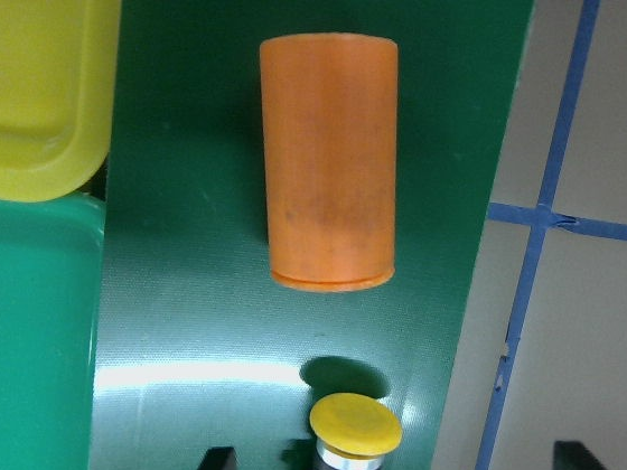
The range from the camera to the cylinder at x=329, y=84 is 6 in.
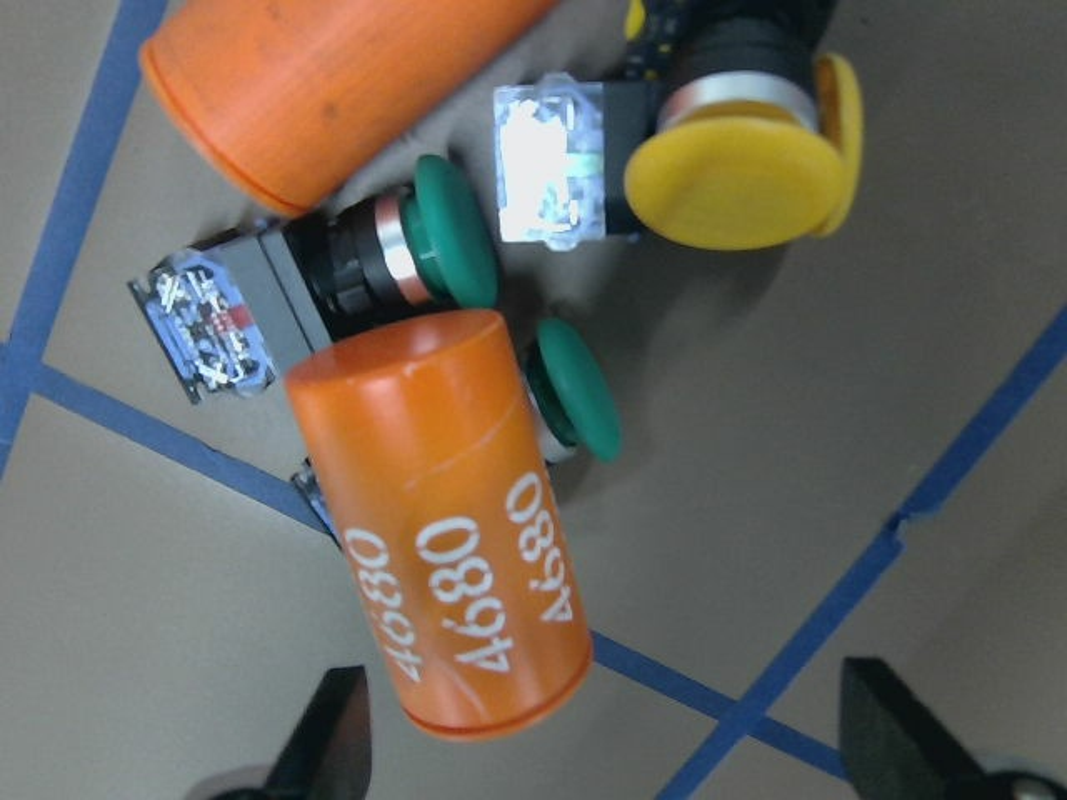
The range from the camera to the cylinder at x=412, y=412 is 5 in.
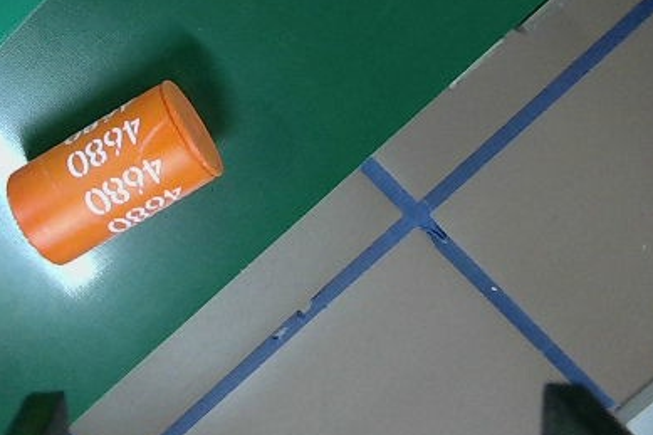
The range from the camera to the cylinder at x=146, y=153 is 13 in.
